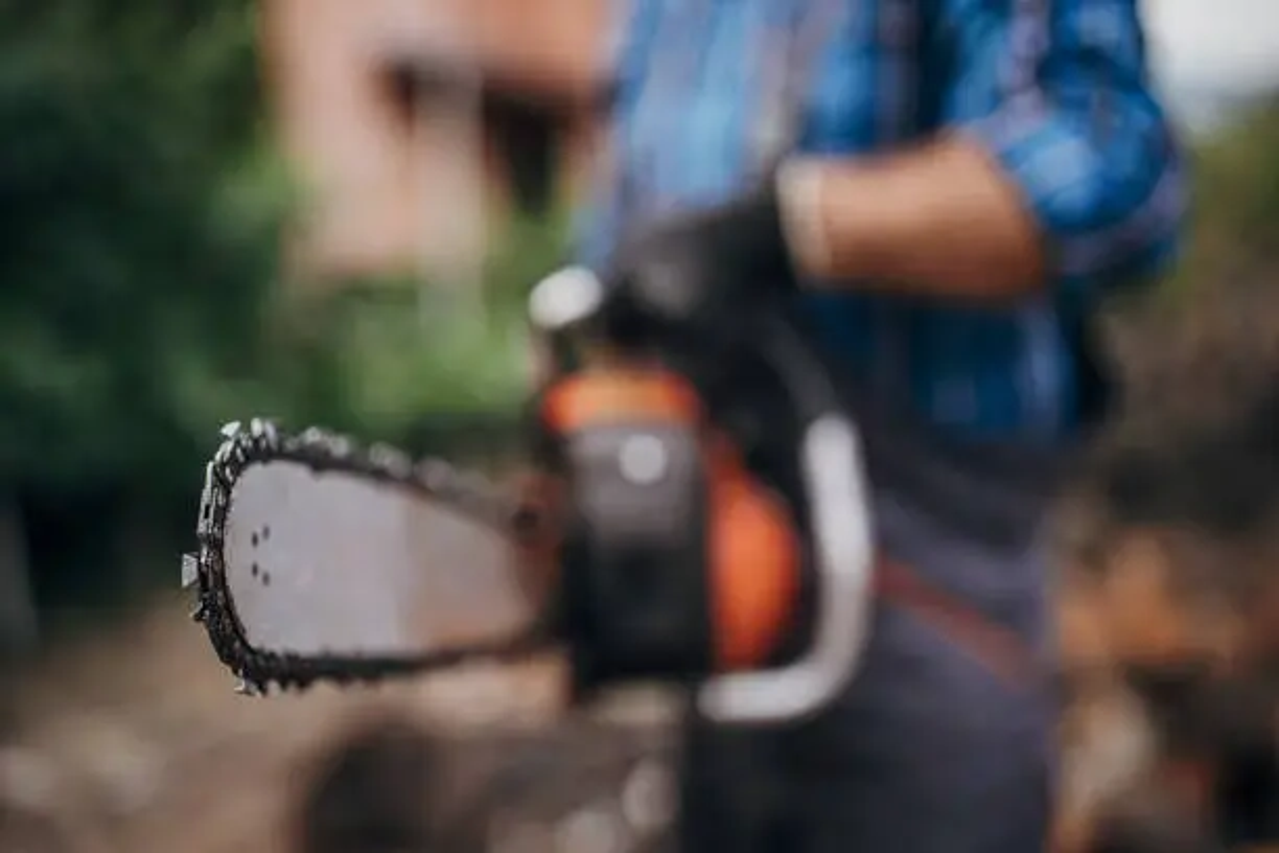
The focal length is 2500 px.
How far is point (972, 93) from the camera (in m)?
1.39
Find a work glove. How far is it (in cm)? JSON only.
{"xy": [707, 264], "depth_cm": 144.4}
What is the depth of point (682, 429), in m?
1.45
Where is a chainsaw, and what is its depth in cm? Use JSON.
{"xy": [565, 550], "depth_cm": 143.4}
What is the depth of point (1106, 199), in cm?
133.2
